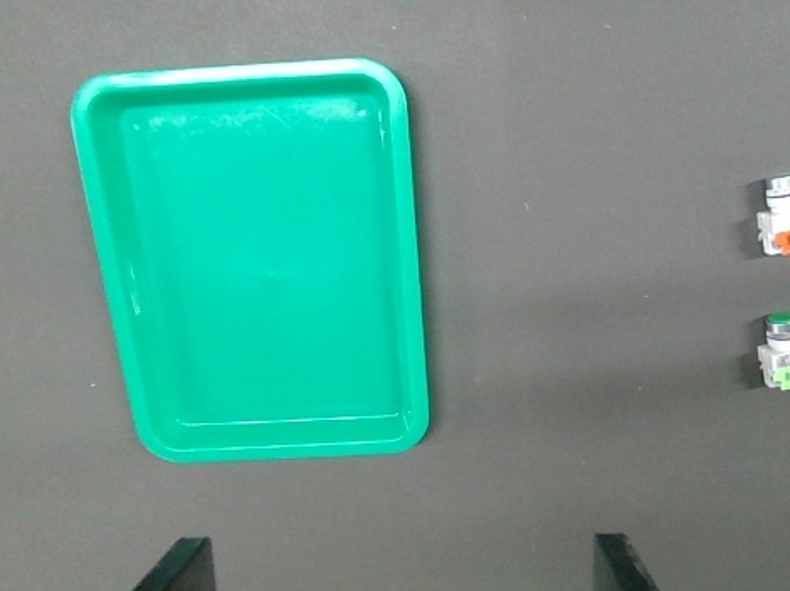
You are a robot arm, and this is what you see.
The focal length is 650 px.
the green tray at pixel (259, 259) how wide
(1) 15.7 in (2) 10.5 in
2
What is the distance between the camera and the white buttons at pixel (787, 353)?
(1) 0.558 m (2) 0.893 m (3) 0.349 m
1
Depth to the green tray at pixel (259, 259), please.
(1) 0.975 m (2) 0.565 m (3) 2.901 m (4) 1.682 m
2
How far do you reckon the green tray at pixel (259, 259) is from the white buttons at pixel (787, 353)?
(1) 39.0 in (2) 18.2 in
2
